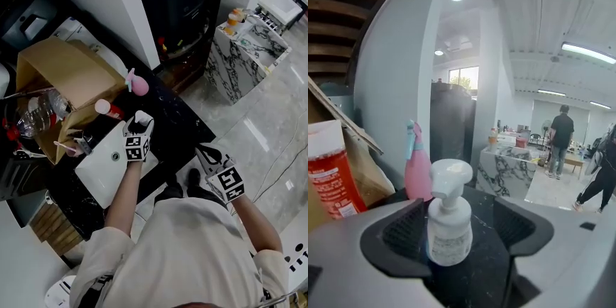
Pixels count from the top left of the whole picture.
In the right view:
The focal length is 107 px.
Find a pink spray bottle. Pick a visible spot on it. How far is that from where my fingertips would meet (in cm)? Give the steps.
Where the fingertips would meet: at (466, 197), depth ~ 11.0 cm
Pink spray bottle: at (416, 170), depth ~ 24.2 cm
Ahead = object depth - fingertip depth = 24.2 - 11.0 = 13.2 cm
Right of the fingertips ~ -10.9 cm
Down from the fingertips ~ 0.0 cm
Straight-line distance = sqrt(ahead**2 + right**2 + down**2) = sqrt(13.2**2 + (-10.9)**2 + 0.0**2) = 17.1 cm
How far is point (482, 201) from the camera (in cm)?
27.0
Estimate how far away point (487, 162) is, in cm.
88.8
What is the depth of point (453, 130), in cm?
96.0
